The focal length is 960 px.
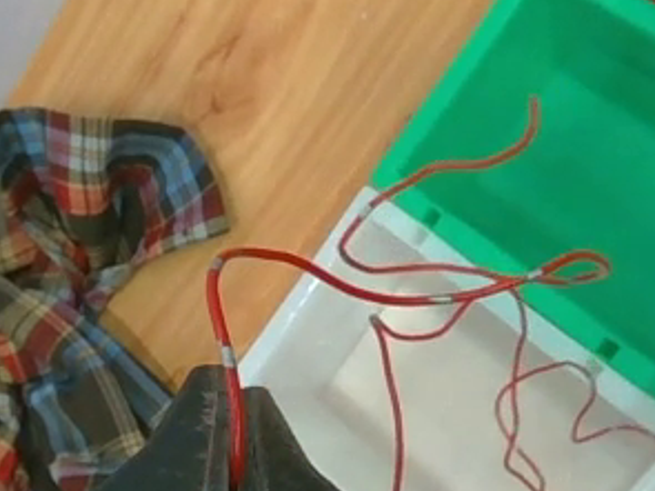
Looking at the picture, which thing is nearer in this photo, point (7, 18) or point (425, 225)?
point (425, 225)

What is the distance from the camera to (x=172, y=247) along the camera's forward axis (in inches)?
20.94

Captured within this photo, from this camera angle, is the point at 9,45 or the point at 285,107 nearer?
the point at 285,107

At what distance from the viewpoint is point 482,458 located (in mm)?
461

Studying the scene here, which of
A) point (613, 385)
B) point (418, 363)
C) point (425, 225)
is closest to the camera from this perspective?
point (613, 385)

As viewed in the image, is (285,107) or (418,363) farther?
(285,107)

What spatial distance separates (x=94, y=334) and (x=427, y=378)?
0.192m

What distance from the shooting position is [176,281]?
1.822 feet

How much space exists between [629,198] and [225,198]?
219mm

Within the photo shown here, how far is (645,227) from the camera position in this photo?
0.444m

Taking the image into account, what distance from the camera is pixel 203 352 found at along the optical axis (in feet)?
1.775

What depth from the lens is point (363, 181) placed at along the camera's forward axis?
513 millimetres

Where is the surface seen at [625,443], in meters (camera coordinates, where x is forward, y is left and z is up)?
(0.435, -0.130, -0.088)

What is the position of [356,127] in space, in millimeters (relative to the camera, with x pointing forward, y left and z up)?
(520, -14, 63)

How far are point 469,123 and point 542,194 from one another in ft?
0.189

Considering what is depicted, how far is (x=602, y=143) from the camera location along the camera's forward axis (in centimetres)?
45.8

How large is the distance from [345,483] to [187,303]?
14.2 centimetres

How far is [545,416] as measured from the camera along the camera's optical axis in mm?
452

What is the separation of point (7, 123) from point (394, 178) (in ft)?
0.876

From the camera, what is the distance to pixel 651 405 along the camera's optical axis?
367mm

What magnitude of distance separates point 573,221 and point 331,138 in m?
0.138

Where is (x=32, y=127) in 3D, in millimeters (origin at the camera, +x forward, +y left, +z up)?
(557, 176, 70)

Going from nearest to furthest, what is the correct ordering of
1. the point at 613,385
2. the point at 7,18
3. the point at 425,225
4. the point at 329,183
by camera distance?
the point at 613,385, the point at 425,225, the point at 329,183, the point at 7,18
